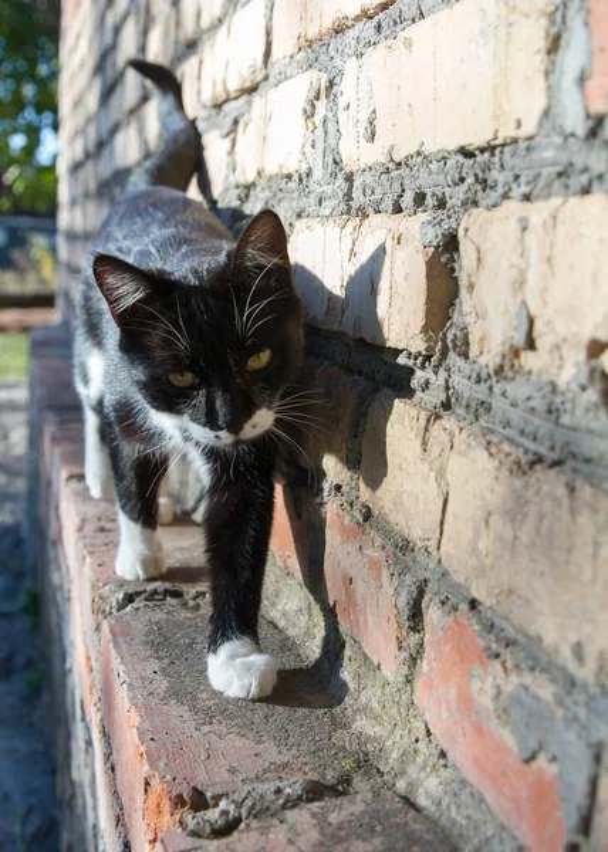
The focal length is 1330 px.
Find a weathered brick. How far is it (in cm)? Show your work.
Location: (482, 734)
Edges: (428, 615), (547, 851)
Size in pixels = √((547 − 428)² + (851 − 615)²) = 264 px
Real size ≈ 11.1 cm
Distance = focal length × real size ÷ size in pixels = 1330 × 11.1 ÷ 264 = 55.9 cm
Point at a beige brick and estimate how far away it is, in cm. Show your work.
Location: (372, 280)
Edges: (291, 239), (446, 317)
Size in pixels = √((446 − 291)² + (317 − 239)²) = 174 px
Real size ≈ 8.8 cm
Distance = focal length × real size ÷ size in pixels = 1330 × 8.8 ÷ 174 = 67.3 cm
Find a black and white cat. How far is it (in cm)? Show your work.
Location: (189, 378)
Edges: (155, 66), (223, 690)
Size in pixels = √((223 − 155)² + (690 − 66)²) = 628 px
Real size ≈ 36.5 cm
Distance = focal length × real size ÷ size in pixels = 1330 × 36.5 ÷ 628 = 77.3 cm
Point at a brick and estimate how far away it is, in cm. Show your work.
Location: (327, 829)
Edges: (159, 841), (441, 832)
Size in pixels = √((441 − 159)² + (841 − 832)²) = 282 px
Real size ≈ 12.0 cm
Distance = focal length × real size ÷ size in pixels = 1330 × 12.0 ÷ 282 = 56.6 cm
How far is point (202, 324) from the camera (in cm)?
74.5
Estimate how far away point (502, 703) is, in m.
0.541
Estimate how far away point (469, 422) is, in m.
0.590
